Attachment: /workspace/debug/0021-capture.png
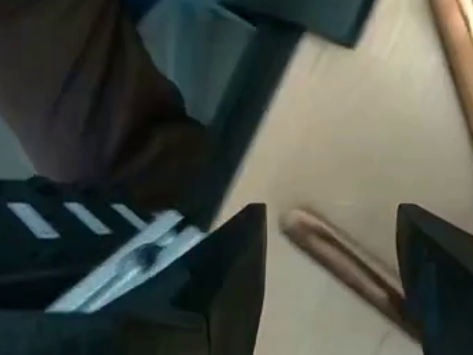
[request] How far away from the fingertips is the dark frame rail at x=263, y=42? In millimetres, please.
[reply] 75 mm
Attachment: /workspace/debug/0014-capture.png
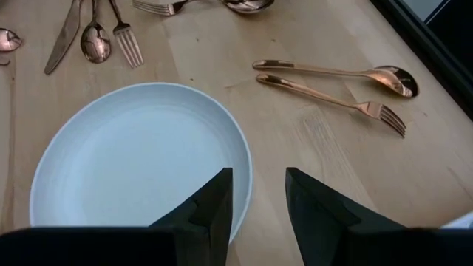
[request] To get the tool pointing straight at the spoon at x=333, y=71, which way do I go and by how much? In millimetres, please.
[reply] 108 mm right; 25 mm up
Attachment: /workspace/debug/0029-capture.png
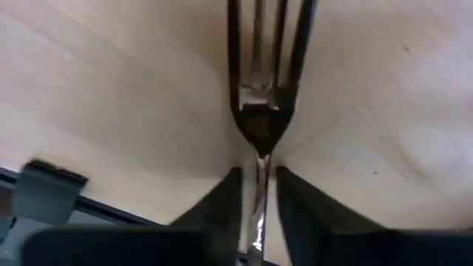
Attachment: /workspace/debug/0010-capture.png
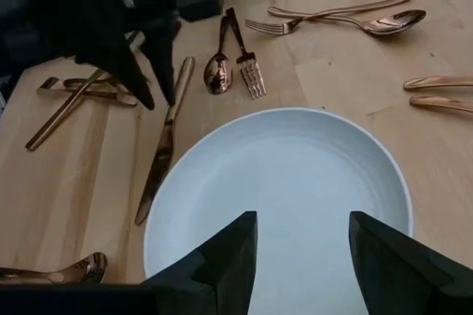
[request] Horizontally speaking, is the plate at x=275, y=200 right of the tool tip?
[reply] no
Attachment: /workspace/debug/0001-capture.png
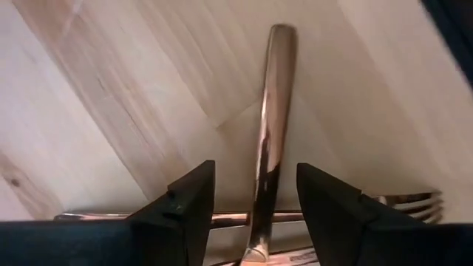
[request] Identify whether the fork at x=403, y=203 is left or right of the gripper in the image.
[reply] right
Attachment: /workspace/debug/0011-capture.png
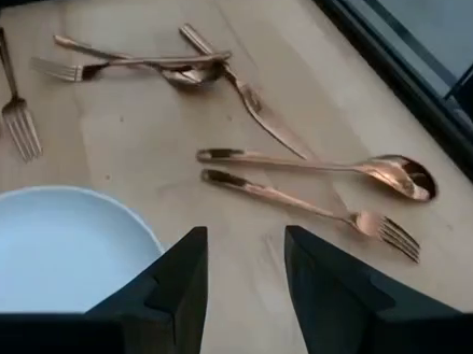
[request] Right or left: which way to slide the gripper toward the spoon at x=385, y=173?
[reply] right
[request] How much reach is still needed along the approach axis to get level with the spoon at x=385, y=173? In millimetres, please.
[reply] 177 mm
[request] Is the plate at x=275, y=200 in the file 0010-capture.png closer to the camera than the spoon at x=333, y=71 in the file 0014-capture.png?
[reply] yes
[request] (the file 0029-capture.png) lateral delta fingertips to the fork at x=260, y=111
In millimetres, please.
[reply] 3 mm left
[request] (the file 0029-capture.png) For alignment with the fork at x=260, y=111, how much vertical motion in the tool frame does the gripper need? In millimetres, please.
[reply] 36 mm up
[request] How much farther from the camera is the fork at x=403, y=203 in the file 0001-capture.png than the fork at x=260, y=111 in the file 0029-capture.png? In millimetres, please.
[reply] 59 mm
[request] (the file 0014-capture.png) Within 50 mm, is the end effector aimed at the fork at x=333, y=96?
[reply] no
